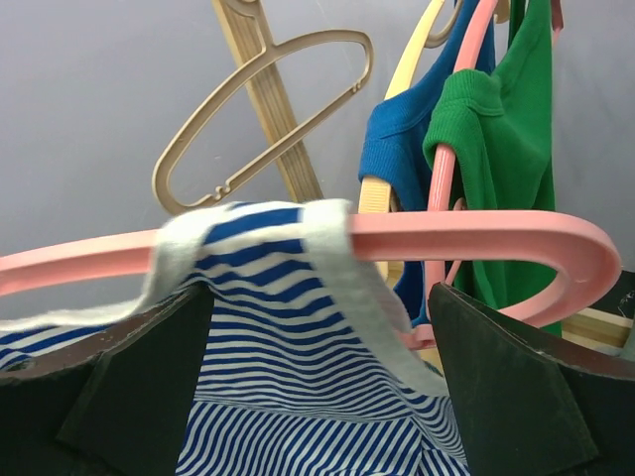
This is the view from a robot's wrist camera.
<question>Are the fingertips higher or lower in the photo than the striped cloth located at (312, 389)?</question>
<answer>The fingertips are higher in the photo.</answer>
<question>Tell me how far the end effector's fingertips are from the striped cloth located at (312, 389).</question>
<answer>Looks like 0.06 m.</answer>
